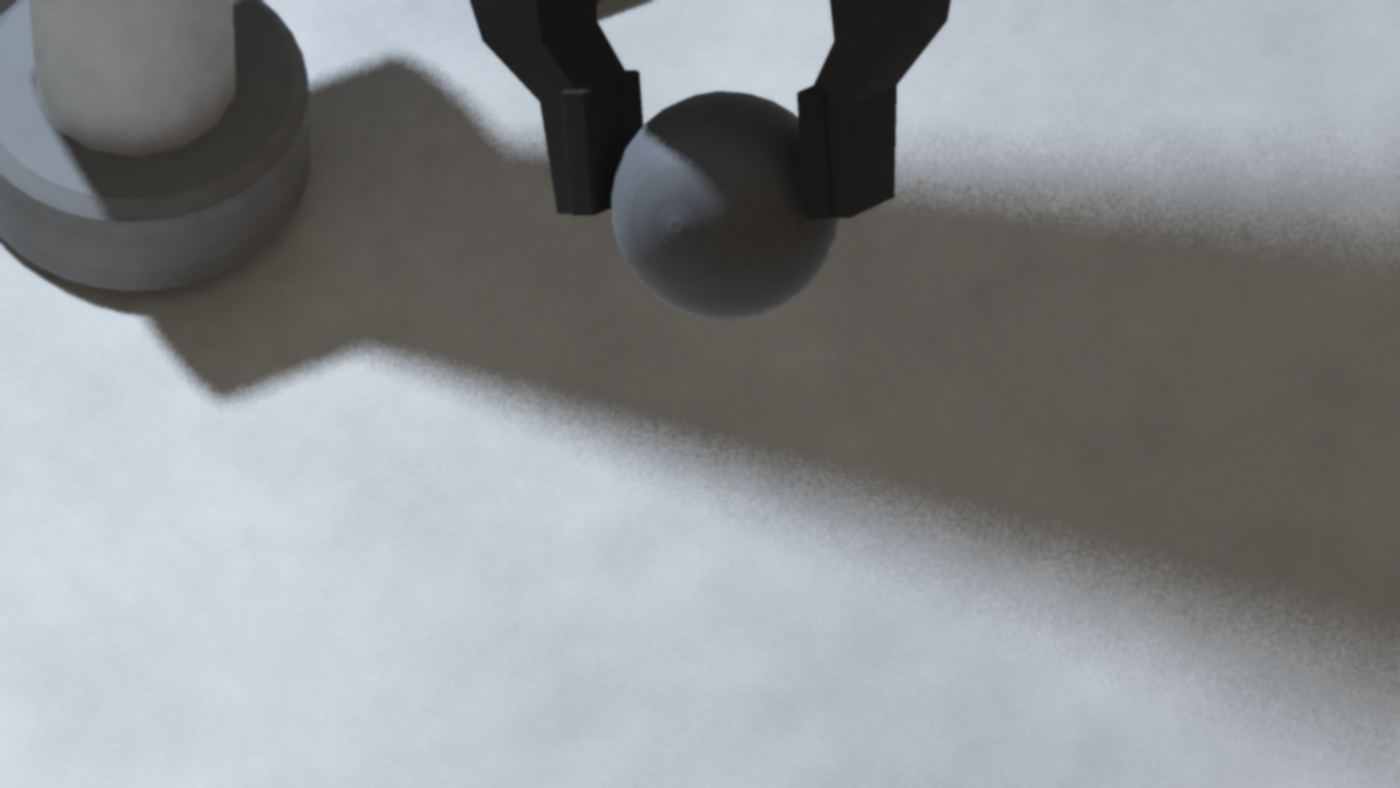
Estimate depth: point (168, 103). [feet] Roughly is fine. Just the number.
5
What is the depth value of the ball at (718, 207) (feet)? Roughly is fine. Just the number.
4
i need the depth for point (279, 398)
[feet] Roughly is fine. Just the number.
5
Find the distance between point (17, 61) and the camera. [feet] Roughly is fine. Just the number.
5
